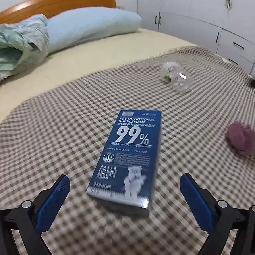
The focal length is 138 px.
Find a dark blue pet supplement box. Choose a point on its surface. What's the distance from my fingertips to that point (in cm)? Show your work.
Where the fingertips would meet: at (124, 173), depth ≈ 13.1 cm
Dark blue pet supplement box: at (125, 157), depth ≈ 13.8 cm
Ahead = object depth − fingertip depth = 13.8 − 13.1 = 0.7 cm
Right of the fingertips ≈ 0.2 cm
Down from the fingertips ≈ -1.5 cm
Straight-line distance = √(ahead² + right² + down²) = √(0.7² + 0.2² + (-1.5)²) = 1.7 cm
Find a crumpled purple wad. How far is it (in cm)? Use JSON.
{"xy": [241, 140], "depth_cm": 20.5}
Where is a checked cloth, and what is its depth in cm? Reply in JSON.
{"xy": [58, 132], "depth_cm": 23.9}
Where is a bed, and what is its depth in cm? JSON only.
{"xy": [81, 60], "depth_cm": 50.2}
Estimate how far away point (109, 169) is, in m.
0.132
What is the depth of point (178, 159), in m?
0.207
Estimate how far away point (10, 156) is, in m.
0.196
